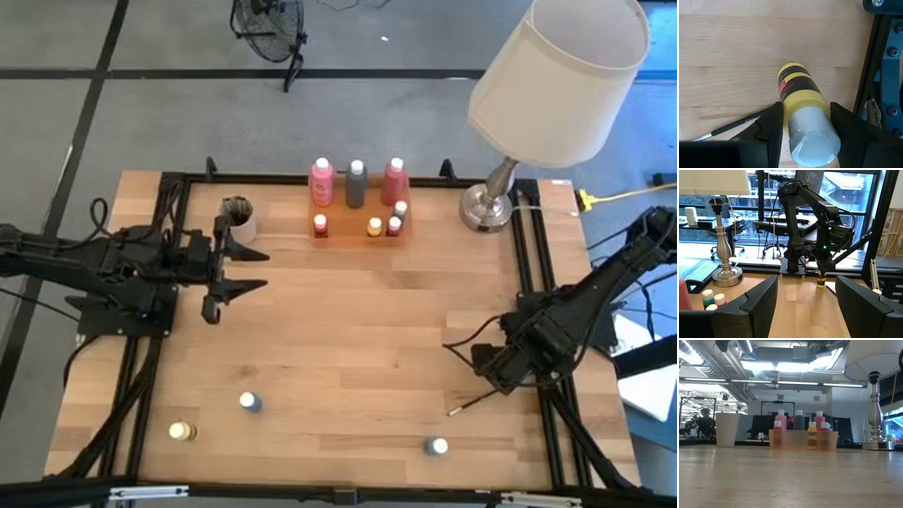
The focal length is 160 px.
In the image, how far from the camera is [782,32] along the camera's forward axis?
0.493ft

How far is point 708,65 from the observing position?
15.7cm

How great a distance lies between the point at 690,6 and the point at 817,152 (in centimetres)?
15.3

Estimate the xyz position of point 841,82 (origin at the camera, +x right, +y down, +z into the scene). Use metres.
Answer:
(0.058, -0.001, 0.179)

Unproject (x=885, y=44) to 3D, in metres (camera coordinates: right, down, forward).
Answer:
(0.086, -0.036, 0.139)

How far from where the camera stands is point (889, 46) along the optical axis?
0.456ft

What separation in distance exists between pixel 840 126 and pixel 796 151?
2.6cm

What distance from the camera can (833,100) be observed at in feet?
0.618

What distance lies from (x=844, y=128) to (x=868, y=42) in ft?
0.395

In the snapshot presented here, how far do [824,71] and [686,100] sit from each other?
154mm

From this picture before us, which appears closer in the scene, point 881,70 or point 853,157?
point 853,157

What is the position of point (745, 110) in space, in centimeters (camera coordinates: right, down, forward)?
(-5.3, 3.1, 18.4)

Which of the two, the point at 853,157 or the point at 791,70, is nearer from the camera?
the point at 853,157

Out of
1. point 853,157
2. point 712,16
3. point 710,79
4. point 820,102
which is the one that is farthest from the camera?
point 710,79

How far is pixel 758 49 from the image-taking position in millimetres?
155

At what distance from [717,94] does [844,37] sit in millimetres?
149

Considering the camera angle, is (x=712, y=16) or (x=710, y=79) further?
(x=710, y=79)

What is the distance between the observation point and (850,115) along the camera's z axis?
0.269ft

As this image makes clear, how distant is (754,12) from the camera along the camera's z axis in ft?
0.462

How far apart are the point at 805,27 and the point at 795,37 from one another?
0.043 feet

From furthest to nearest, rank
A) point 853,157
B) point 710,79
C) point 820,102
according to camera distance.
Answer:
point 710,79
point 820,102
point 853,157

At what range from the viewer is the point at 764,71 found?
165mm

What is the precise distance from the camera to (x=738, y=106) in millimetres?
181
